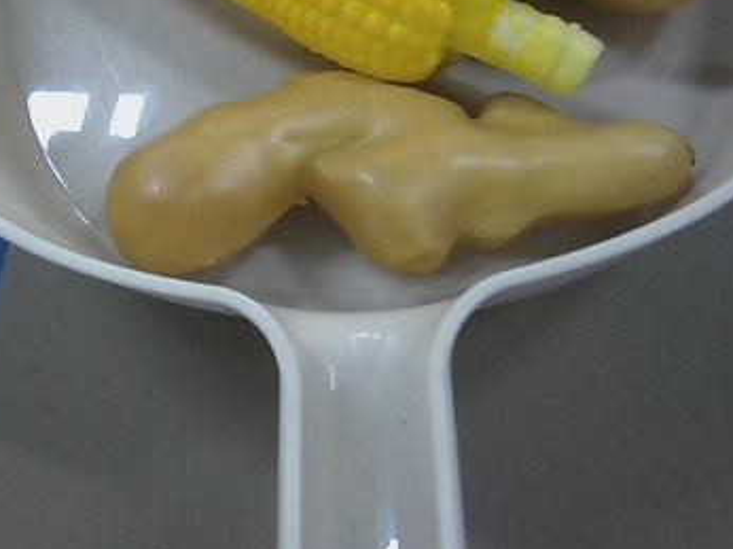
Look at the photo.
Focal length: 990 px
Operator: Could you estimate how far point (128, 183) is from the camera? Measure in centimetres.
Robot: The depth is 21.2 cm.
Operator: What depth does the camera see point (659, 543) at? Measure in centimetres.
Robot: The depth is 24.7 cm.
Operator: Roughly how far is point (704, 132) from point (484, 376) in the actual scene? Measure in centimetres.
Robot: I get 7.9 cm.
Operator: I'd like the distance from the camera to point (484, 376). Measure in centimetres.
Robot: Roughly 25.4 cm.
Operator: Report the depth value at point (242, 530). Measure in centimetres.
Robot: The depth is 25.1 cm.
Operator: How far does the camera sit from point (704, 132)? Measure in centimetres.
Robot: 23.2 cm.
Operator: What's the camera's distance to point (11, 374)? Measure in centimetres.
Robot: The depth is 25.8 cm.
Operator: depth from camera for point (43, 376)
Measure in centimetres.
Robot: 25.8 cm or so.
